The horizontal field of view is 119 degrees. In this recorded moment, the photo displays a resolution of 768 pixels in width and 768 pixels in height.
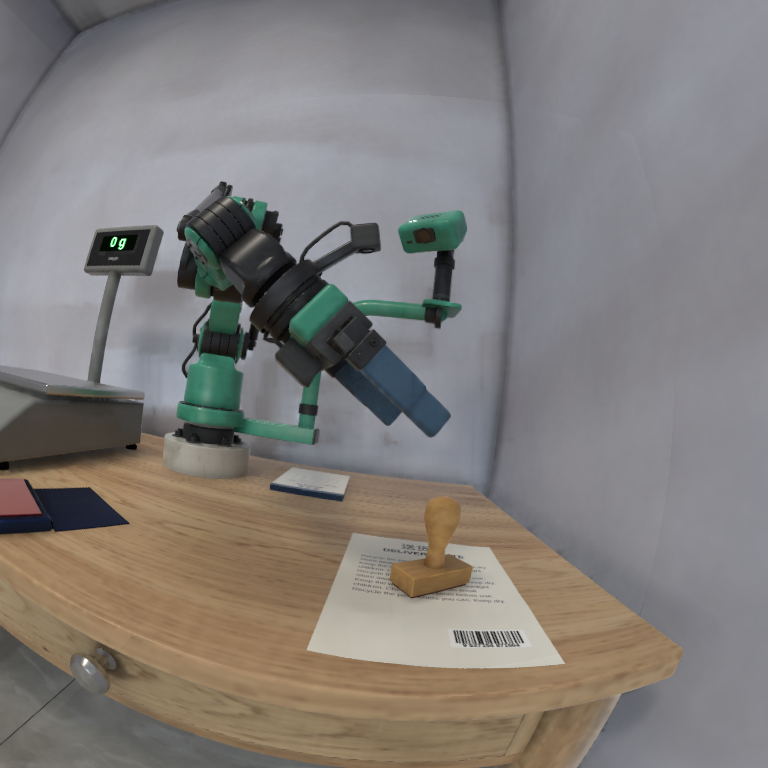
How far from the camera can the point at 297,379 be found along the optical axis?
8.94 inches

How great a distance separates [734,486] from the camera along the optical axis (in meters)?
0.175

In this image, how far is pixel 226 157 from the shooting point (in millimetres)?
781

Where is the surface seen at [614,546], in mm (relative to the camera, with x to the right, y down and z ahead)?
(241, 170, 307)

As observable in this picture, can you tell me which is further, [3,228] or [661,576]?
[3,228]

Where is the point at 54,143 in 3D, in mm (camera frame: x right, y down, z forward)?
(-1250, -913, 778)

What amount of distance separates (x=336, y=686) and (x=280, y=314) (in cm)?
20.7

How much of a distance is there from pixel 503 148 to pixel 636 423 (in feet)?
2.704

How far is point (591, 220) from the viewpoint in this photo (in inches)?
16.82

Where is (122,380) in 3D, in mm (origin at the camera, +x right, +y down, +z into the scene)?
(-633, -8, 739)

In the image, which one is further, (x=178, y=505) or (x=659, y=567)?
(x=178, y=505)

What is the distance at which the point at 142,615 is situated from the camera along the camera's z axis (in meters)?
0.147

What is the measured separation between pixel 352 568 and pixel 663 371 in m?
0.335

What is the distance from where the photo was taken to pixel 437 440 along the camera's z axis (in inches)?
29.58

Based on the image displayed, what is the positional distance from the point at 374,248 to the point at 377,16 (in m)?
1.335

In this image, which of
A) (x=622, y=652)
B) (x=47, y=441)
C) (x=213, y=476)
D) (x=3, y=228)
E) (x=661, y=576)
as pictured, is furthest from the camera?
(x=3, y=228)

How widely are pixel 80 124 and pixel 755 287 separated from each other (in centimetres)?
176.4

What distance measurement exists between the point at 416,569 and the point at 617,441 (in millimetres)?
259

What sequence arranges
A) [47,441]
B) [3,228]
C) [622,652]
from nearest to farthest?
[622,652], [47,441], [3,228]

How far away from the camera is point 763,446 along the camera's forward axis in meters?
0.154

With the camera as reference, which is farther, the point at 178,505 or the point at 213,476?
the point at 213,476

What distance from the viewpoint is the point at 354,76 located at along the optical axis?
80.8cm

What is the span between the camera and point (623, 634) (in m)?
0.173
